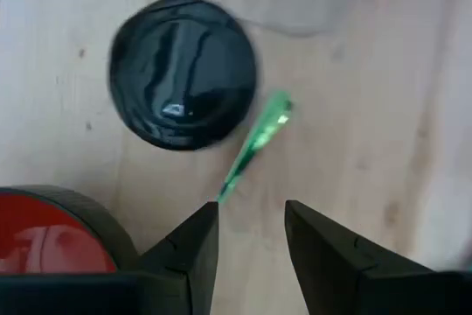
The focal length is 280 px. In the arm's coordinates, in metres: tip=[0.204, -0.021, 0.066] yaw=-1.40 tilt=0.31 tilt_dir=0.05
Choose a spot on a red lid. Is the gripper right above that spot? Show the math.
Red lid: at (20, 232)
Spot straight below the gripper: (234, 185)
Gap right in the image ≈ -0.114 m
Gap up in the image ≈ -0.019 m
Image right, in the arm's axes = (cos(yaw), sin(yaw)) = (cos(-1.40), sin(-1.40)) = (0.170, -0.985)
Image up, in the arm's axes = (-sin(yaw), cos(yaw)) = (0.985, 0.170)
Move = gap right * image right + gap up * image up = -0.114 * (0.170, -0.985) + (-0.019) * (0.985, 0.170) = (-0.038, 0.109) m
New position = tip + move = (0.204, -0.021) + (-0.038, 0.109) = (0.166, 0.088) m
Length of the move = sqrt((-0.038)^2 + 0.109^2) = 0.115 m
Lined up (within 0.02 m)? 0.115 >= 0.02, so no
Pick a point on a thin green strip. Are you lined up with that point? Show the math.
Thin green strip: at (254, 147)
Spot straight below the gripper: (234, 185)
Gap right in the image ≈ 0.013 m
Gap up in the image ≈ 0.025 m
Image right, in the arm's axes = (cos(yaw), sin(yaw)) = (cos(-1.40), sin(-1.40)) = (0.170, -0.985)
Image up, in the arm's axes = (-sin(yaw), cos(yaw)) = (0.985, 0.170)
Move = gap right * image right + gap up * image up = 0.013 * (0.170, -0.985) + 0.025 * (0.985, 0.170) = (0.027, -0.009) m
New position = tip + move = (0.204, -0.021) + (0.027, -0.009) = (0.231, -0.030) m
Length of the move = sqrt(0.027^2 + (-0.009)^2) = 0.028 m
Lined up (within 0.02 m)? 0.028 >= 0.02, so no
